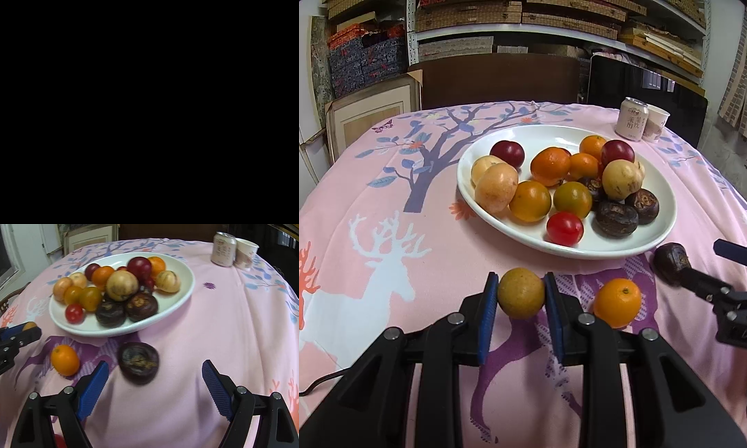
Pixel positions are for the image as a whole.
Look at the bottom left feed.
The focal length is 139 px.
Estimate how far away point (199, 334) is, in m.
0.176
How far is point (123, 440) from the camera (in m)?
0.094
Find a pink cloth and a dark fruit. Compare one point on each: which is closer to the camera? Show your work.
Pink cloth: pixel (233, 318), depth ≈ 19.4 cm
Dark fruit: pixel (138, 362), depth ≈ 12.9 cm
Comparison: 12.9 < 19.4
Answer: dark fruit
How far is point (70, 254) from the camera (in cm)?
48.0
